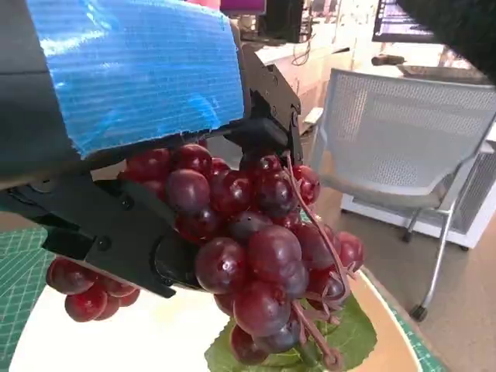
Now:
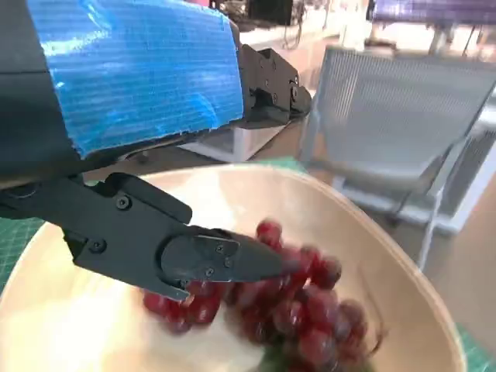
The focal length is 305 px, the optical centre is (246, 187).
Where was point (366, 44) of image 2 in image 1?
[374, 61]
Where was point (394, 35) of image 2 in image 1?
[402, 50]
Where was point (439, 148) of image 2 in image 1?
[448, 166]
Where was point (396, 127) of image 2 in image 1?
[404, 145]
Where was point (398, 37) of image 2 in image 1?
[407, 53]
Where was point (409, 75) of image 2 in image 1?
[416, 95]
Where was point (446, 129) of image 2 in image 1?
[455, 147]
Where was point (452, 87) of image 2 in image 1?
[460, 107]
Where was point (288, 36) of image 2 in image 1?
[297, 52]
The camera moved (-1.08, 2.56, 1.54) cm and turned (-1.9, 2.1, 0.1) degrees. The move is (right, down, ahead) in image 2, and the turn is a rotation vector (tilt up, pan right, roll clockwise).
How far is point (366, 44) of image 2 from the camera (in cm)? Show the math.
Match in image 1: (374, 61)
Lens distortion: small
Corrected for the turn = (374, 61) rotated by (1.9, -2.1, -0.1) degrees = (363, 51)
Parallax in y = 51 - 44 = 7 px, too small to triangulate
Estimated depth ≈ 137.1 cm
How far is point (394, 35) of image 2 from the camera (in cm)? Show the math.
Match in image 1: (402, 50)
Lens distortion: small
Corrected for the turn = (402, 50) rotated by (1.9, -2.1, -0.1) degrees = (390, 40)
Parallax in y = 40 - 35 = 5 px, too small to triangulate
Estimated depth ≈ 143.2 cm
